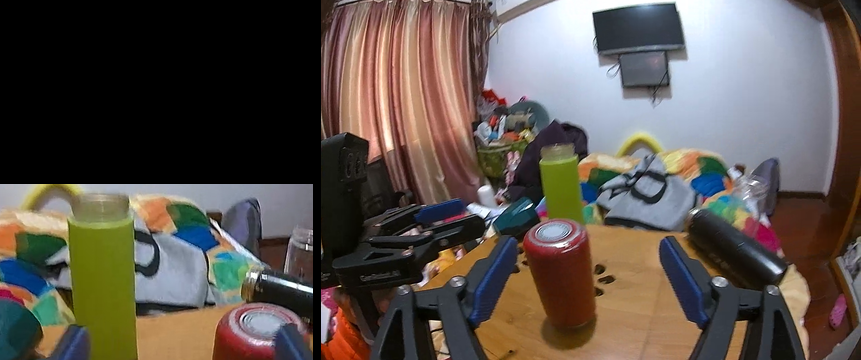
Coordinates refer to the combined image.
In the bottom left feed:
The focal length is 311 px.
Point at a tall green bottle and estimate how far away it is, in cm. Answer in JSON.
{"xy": [102, 286], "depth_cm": 27.4}
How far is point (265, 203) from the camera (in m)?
2.27
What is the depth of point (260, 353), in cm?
16.2
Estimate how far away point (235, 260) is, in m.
0.80
